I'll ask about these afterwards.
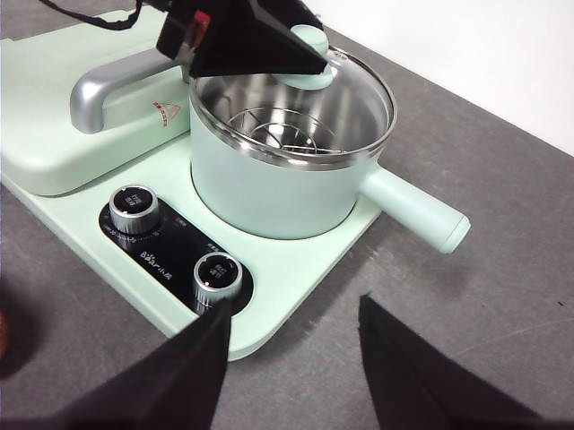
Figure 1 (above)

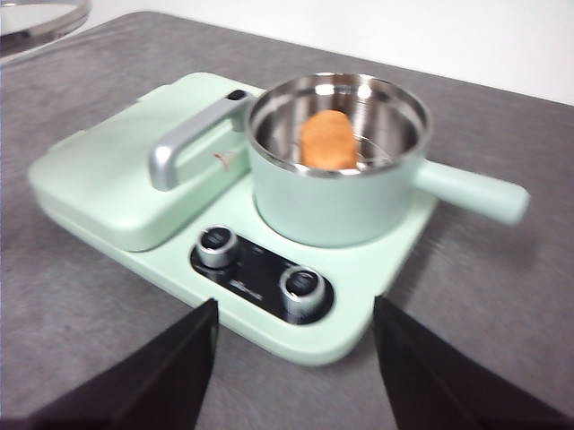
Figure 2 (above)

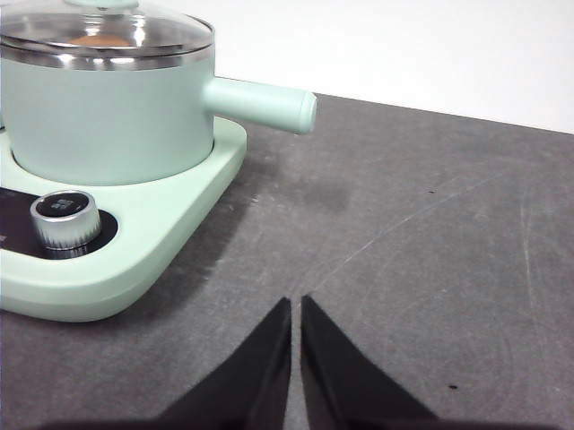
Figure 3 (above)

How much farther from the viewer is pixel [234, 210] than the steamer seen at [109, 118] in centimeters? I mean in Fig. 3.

11.6 cm

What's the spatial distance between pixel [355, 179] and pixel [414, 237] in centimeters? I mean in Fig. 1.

16.9 cm

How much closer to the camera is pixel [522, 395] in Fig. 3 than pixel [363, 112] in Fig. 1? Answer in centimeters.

9.8 cm

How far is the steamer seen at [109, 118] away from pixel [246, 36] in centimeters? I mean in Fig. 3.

48.7 cm

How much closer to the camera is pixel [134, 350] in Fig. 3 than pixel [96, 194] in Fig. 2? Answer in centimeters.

12.1 cm

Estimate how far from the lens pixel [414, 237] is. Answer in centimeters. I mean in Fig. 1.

43.0 cm

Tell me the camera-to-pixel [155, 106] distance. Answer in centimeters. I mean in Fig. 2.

47.2 cm

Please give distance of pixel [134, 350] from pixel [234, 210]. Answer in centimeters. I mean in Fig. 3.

16.3 cm

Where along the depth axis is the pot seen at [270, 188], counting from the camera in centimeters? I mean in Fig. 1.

28.0 cm

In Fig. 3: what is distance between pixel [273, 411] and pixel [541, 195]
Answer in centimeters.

47.5 cm

